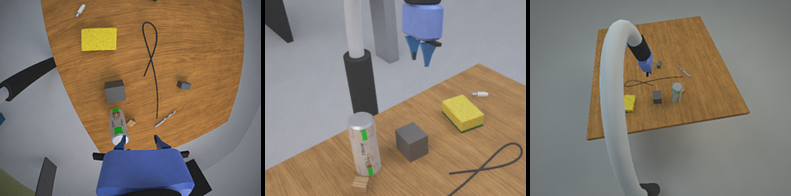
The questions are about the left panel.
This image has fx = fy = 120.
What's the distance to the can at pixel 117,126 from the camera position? Approximately 12.8 in.
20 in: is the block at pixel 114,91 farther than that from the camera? nope
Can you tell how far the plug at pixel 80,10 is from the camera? I'd estimate 9.1 in.
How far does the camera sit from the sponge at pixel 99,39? 10.4 in from the camera.
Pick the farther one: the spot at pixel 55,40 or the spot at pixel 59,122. The farther one is the spot at pixel 59,122.
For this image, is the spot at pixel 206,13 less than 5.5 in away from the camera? nope
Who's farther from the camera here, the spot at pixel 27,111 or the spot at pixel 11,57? The farther one is the spot at pixel 27,111.
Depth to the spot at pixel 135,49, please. I'd estimate 12.9 in.
